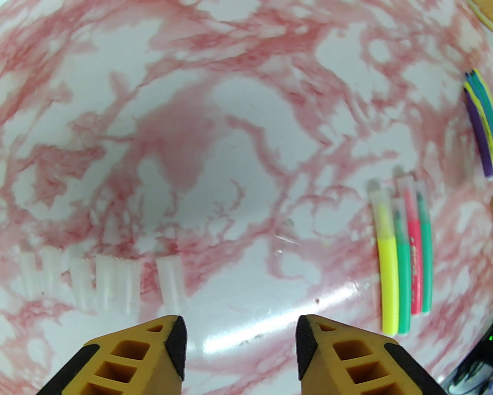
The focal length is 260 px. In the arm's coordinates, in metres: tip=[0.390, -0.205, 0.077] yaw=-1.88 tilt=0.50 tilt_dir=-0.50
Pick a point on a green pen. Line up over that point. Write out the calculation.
Green pen: at (398, 203)
Going straight down, the gripper lands at: (214, 272)
Offset right in the picture ~ 0.138 m
Offset up in the picture ~ 0.043 m
Picture right, in the arm's axes = (cos(yaw), sin(yaw)) = (cos(-1.88), sin(-1.88)) = (-0.304, -0.953)
Picture up, in the arm's axes = (-sin(yaw), cos(yaw)) = (0.953, -0.304)
Move = offset right * picture right + offset up * picture up = 0.138 * (-0.304, -0.953) + 0.043 * (0.953, -0.304) = (-0.001, -0.145) m
Target = tip + move = (0.390, -0.205) + (-0.001, -0.145) = (0.389, -0.350) m
Length of the move = sqrt((-0.001)**2 + (-0.145)**2) = 0.145 m
Lined up before the move (within 0.02 m)? 0.145 >= 0.02, so no
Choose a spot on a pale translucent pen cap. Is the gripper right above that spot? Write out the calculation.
Pale translucent pen cap: at (379, 198)
Going straight down, the gripper lands at: (214, 272)
Offset right in the picture ~ 0.122 m
Offset up in the picture ~ 0.047 m
Picture right, in the arm's axes = (cos(yaw), sin(yaw)) = (cos(-1.88), sin(-1.88)) = (-0.304, -0.953)
Picture up, in the arm's axes = (-sin(yaw), cos(yaw)) = (0.953, -0.304)
Move = offset right * picture right + offset up * picture up = 0.122 * (-0.304, -0.953) + 0.047 * (0.953, -0.304) = (0.008, -0.131) m
Target = tip + move = (0.390, -0.205) + (0.008, -0.131) = (0.398, -0.336) m
Length of the move = sqrt(0.008**2 + (-0.131)**2) = 0.131 m
Lined up (within 0.02 m)? 0.131 >= 0.02, so no
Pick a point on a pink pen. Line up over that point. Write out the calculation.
Pink pen: at (406, 184)
Going straight down, the gripper lands at: (214, 272)
Offset right in the picture ~ 0.149 m
Offset up in the picture ~ 0.058 m
Picture right, in the arm's axes = (cos(yaw), sin(yaw)) = (cos(-1.88), sin(-1.88)) = (-0.304, -0.953)
Picture up, in the arm's axes = (-sin(yaw), cos(yaw)) = (0.953, -0.304)
Move = offset right * picture right + offset up * picture up = 0.149 * (-0.304, -0.953) + 0.058 * (0.953, -0.304) = (0.010, -0.160) m
Target = tip + move = (0.390, -0.205) + (0.010, -0.160) = (0.400, -0.365) m
Length of the move = sqrt(0.010**2 + (-0.160)**2) = 0.160 m
Lined up before the move (within 0.02 m)? 0.160 >= 0.02, so no
